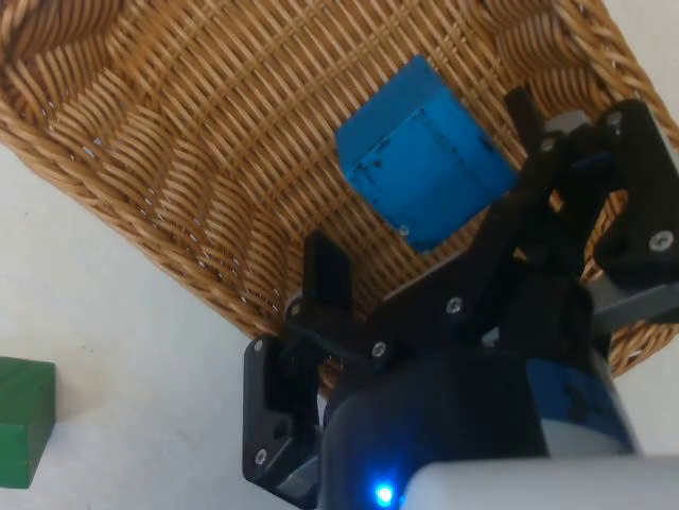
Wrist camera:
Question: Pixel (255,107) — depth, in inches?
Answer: The depth is 11.1 in.

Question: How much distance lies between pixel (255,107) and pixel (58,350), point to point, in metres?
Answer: Around 0.186 m.

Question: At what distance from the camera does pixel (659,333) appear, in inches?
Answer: Close to 11.3 in.

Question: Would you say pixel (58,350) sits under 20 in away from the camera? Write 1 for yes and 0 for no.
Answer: 1

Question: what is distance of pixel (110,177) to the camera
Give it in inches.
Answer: Roughly 9.7 in from the viewpoint.

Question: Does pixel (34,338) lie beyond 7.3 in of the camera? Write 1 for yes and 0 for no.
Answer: 1

